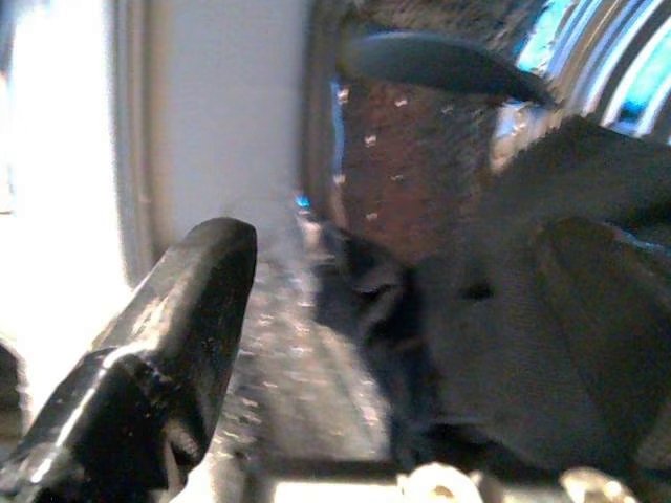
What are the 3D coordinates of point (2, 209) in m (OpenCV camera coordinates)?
(-0.136, -0.014, 0.173)

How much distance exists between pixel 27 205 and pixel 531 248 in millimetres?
182

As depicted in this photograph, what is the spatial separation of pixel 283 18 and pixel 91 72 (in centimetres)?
7.5

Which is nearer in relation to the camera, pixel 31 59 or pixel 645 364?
pixel 645 364

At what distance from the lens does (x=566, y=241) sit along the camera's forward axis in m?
0.092

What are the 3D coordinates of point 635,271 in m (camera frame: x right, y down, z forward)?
(0.054, 0.005, 0.073)

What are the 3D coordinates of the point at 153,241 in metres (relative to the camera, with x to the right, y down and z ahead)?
(-0.066, -0.001, 0.154)

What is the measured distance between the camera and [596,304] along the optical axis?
0.081m

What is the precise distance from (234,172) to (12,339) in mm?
122

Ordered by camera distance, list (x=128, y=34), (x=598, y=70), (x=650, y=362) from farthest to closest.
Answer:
1. (x=598, y=70)
2. (x=128, y=34)
3. (x=650, y=362)

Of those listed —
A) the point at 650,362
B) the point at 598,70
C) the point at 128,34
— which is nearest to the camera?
the point at 650,362

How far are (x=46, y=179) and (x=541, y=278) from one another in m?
0.177

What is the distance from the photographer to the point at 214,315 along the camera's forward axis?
6.7cm

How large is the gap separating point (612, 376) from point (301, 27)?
16.5cm

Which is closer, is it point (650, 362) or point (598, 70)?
point (650, 362)

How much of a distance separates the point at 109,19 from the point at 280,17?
0.063 metres

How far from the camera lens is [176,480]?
64mm

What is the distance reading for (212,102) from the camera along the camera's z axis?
15.9 cm

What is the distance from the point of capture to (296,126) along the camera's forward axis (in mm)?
199

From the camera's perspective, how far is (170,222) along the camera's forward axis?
6.25 inches

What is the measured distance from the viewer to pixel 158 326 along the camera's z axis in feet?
0.188

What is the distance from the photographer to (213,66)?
15.4 cm
